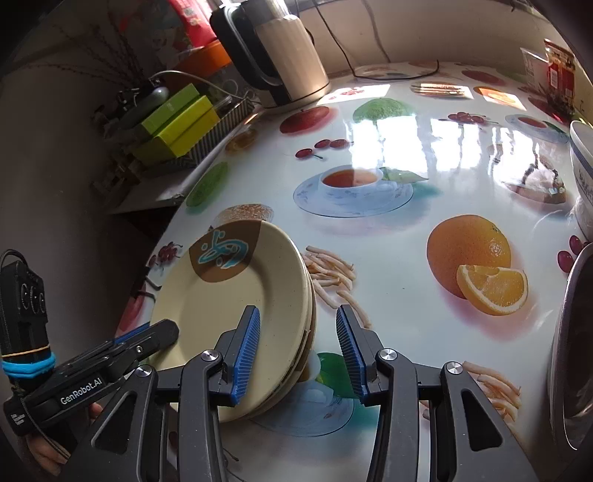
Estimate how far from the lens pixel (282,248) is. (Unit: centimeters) Close to 13.9 centimeters.
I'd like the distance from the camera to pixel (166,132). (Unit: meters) About 0.353 meters from the camera.
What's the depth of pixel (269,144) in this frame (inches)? 11.8 inches.
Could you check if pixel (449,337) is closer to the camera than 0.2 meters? yep
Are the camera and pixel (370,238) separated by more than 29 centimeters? nope
